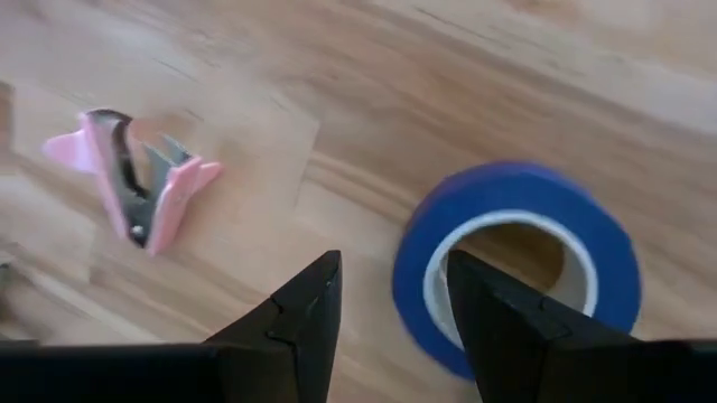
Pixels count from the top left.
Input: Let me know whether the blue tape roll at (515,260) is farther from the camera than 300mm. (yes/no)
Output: no
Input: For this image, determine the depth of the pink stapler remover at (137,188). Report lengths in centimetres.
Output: 14.0cm
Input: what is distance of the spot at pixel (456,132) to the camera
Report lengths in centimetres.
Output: 11.7cm
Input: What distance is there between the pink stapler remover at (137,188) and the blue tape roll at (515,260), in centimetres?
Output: 14.2cm
